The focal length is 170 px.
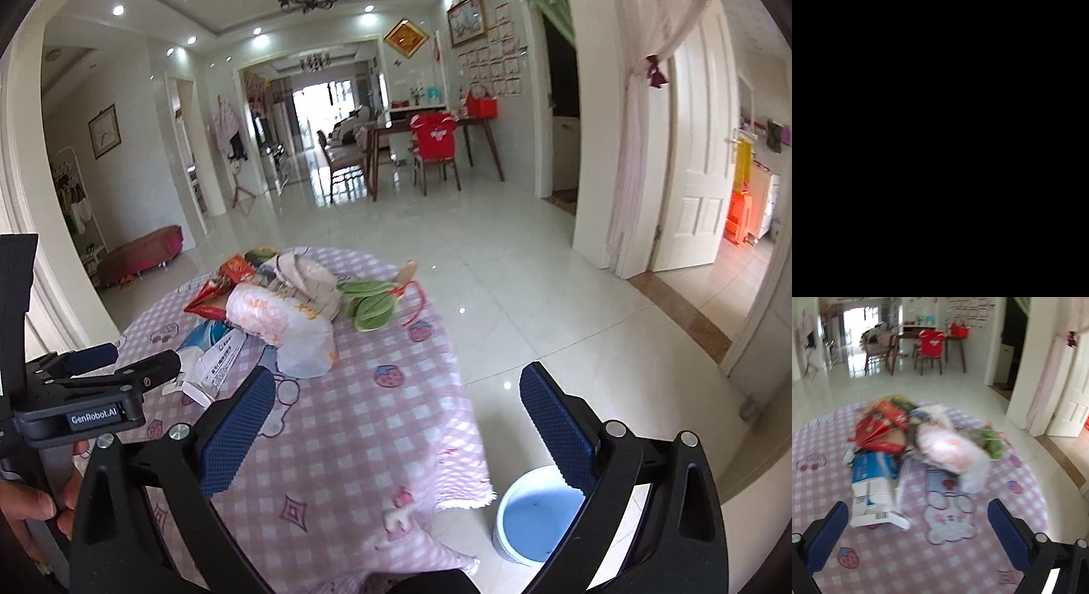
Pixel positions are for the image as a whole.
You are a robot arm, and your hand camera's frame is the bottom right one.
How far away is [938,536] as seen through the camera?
18.9 cm

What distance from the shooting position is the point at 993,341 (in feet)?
7.268

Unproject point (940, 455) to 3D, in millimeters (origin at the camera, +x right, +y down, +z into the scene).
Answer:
(0, 11, 207)

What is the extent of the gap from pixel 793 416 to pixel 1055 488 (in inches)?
114.51

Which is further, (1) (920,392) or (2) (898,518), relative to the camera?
(1) (920,392)

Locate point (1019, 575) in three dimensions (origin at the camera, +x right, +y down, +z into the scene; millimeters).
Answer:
(108, 160, 152)

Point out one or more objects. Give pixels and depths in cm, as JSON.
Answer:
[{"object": "pale plastic bag", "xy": [951, 451], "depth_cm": 21.1}, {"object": "pink checked cloth", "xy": [887, 571], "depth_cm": 14.7}]

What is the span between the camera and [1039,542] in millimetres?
65

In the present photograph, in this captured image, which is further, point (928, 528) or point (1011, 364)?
point (1011, 364)

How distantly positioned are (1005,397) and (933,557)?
2.582 metres

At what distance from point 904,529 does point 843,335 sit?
17.813 feet

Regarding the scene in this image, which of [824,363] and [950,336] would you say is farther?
[824,363]

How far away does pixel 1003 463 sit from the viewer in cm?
30.2

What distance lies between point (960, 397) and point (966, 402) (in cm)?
12.7

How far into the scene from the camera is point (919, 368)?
291.8 cm

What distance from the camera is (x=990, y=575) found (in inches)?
6.07

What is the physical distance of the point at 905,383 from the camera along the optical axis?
2.345m

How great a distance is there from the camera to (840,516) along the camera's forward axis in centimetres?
8.8
